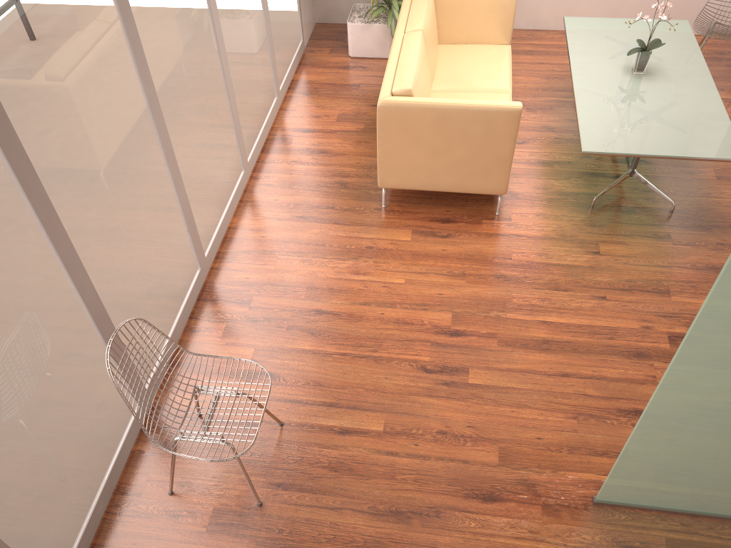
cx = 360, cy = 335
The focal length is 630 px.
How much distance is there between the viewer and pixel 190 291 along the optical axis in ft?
12.3

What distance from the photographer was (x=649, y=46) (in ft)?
14.0

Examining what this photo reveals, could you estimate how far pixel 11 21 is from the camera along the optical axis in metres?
2.08

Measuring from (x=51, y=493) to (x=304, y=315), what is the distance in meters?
1.70

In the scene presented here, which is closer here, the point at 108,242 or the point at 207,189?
the point at 108,242

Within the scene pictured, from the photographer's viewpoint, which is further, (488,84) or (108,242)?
(488,84)

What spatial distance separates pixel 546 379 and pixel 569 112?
275cm

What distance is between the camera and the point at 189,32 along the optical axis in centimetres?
343

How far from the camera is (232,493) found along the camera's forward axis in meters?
3.03

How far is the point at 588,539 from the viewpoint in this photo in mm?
2822

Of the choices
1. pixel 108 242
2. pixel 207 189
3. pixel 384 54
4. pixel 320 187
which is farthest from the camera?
pixel 384 54

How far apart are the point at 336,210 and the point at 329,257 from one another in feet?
1.60

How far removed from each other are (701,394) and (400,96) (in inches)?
98.0

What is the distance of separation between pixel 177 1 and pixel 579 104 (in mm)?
2544

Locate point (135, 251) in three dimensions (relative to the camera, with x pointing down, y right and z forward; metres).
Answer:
(-0.41, -1.09, 3.05)

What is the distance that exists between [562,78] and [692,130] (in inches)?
73.1

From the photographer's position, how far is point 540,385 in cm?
337

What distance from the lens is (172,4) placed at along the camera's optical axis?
10.5ft

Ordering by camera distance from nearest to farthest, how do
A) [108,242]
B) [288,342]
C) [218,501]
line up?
1. [108,242]
2. [218,501]
3. [288,342]

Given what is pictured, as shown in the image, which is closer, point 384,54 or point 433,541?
point 433,541

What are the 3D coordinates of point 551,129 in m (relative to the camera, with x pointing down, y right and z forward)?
(-1.62, 1.50, 4.95)

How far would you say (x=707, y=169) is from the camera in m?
4.55

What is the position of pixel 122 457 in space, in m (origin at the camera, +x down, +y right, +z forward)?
(0.60, -1.17, 3.09)
